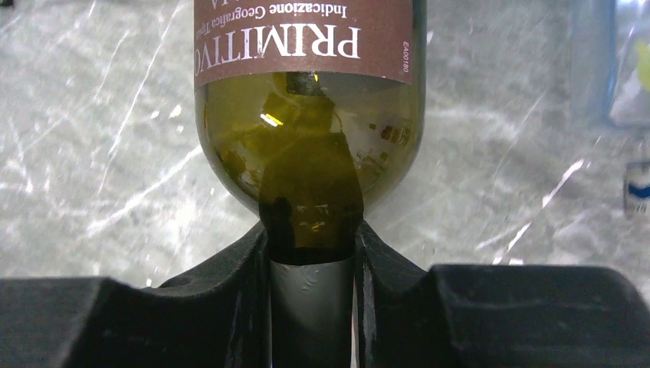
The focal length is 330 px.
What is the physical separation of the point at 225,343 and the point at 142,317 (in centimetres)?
3.0

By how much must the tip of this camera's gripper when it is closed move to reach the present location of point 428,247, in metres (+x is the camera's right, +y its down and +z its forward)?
(0.058, 0.016, 0.031)

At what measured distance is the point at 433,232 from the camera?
179 mm

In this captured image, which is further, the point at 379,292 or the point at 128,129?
the point at 128,129

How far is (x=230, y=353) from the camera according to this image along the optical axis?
0.238ft

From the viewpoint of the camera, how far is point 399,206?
0.591 ft

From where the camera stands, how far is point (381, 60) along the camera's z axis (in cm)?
9.9

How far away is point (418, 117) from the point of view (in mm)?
116

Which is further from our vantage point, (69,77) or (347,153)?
(69,77)

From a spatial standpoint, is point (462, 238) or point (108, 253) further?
point (108, 253)

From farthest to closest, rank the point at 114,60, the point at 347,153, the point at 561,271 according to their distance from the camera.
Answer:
the point at 114,60, the point at 347,153, the point at 561,271

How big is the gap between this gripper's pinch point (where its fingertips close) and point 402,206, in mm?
54

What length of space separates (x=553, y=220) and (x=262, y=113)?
0.162 m

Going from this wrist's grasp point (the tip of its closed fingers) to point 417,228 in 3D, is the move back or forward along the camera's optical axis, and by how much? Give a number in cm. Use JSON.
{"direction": "forward", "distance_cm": 3.1}

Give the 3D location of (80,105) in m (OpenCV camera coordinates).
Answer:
(-0.148, -0.046, 0.195)

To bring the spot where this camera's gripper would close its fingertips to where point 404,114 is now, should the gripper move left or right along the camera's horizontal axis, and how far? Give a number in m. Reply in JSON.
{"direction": "right", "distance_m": 0.030}

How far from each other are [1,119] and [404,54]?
24.2 cm

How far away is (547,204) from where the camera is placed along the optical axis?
17.3 centimetres

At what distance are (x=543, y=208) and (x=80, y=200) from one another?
0.264 metres

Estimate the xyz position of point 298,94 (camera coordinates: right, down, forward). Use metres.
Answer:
(-0.009, -0.025, 0.094)

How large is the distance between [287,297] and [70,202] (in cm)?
17.1

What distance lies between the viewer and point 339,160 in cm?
10.1

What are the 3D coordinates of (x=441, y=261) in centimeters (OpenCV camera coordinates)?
(6.0, 4.2, 18.0)

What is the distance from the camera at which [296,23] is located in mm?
91

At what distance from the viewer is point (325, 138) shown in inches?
3.85

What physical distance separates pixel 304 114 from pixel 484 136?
118 mm

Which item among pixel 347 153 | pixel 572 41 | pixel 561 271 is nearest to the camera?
pixel 561 271
